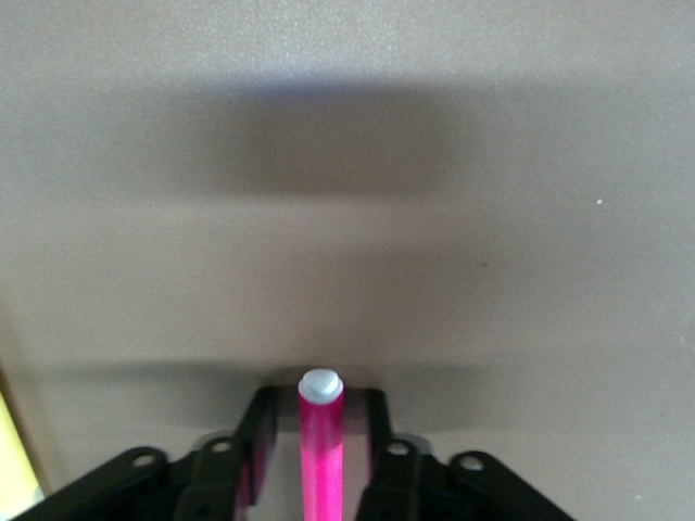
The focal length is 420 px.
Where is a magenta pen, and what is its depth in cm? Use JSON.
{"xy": [321, 393], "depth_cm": 14.1}
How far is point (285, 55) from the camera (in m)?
0.112
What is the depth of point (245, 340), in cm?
14.6
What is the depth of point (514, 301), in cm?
14.1
